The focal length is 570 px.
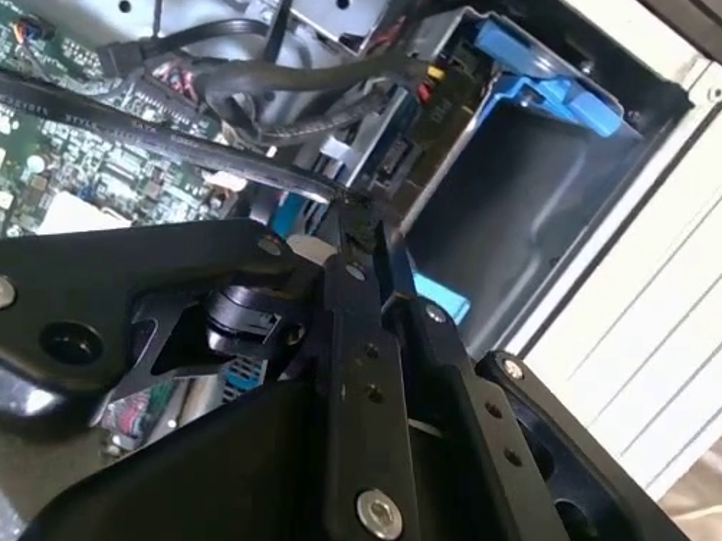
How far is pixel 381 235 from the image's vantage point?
0.146 meters

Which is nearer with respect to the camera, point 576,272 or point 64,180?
point 576,272

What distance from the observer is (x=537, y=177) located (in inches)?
8.87

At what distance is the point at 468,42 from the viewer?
6.41 inches

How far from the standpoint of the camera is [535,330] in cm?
17.9

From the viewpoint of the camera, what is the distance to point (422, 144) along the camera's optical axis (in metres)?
0.170

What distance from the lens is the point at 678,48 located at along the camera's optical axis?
0.151m

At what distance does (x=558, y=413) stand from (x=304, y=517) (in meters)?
0.062

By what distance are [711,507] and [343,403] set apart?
65.3cm

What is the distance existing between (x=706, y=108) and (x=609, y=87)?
0.026 m

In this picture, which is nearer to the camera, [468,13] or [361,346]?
[361,346]

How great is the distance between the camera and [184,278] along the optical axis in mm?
90

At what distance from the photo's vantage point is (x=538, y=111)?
9.46 inches

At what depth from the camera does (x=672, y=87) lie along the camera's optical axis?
158 millimetres

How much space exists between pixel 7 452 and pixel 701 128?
17.6cm

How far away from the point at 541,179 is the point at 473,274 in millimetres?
45

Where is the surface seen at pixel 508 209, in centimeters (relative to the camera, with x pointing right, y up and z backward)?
(5.9, 2.5, -23.1)

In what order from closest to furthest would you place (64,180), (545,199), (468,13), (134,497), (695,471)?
(134,497) → (468,13) → (545,199) → (64,180) → (695,471)

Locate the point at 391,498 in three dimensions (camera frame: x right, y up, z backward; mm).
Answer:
(4, -27, -67)

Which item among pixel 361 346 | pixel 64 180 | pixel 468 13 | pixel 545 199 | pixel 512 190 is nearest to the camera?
pixel 361 346

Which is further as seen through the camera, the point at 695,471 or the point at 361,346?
the point at 695,471

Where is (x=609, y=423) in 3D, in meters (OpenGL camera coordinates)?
(0.178, -0.110, -0.414)

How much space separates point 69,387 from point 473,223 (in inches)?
8.08
